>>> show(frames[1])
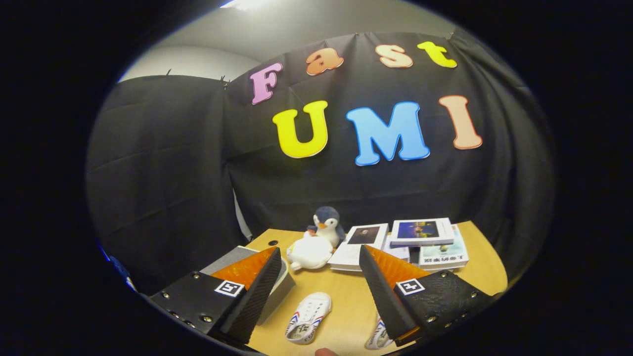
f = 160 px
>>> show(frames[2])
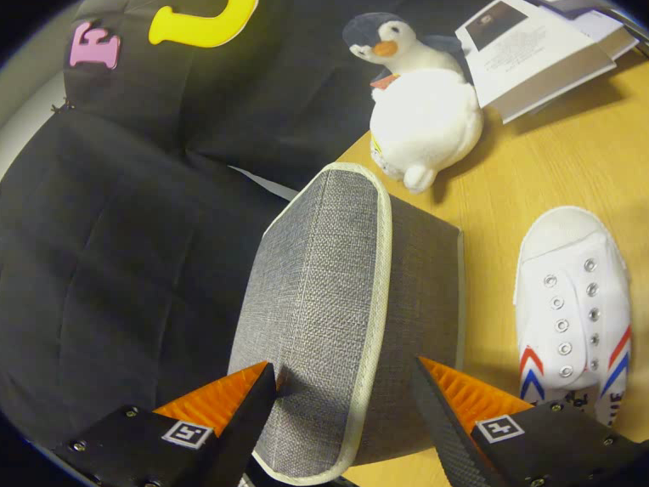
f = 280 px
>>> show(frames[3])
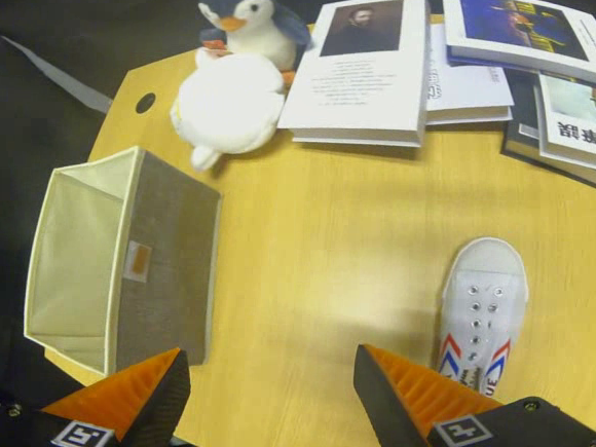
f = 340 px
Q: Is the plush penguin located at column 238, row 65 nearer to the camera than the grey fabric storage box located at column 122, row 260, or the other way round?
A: The grey fabric storage box.
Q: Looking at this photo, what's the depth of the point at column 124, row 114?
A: 680 millimeters.
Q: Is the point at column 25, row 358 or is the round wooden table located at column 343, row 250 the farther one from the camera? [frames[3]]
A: The point at column 25, row 358.
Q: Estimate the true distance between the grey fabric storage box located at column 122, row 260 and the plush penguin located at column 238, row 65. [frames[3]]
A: 311 millimeters.
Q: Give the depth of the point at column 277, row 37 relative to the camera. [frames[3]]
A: 404 millimeters.
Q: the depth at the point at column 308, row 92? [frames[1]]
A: 752 millimeters.
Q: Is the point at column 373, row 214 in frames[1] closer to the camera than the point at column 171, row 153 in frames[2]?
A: Yep.
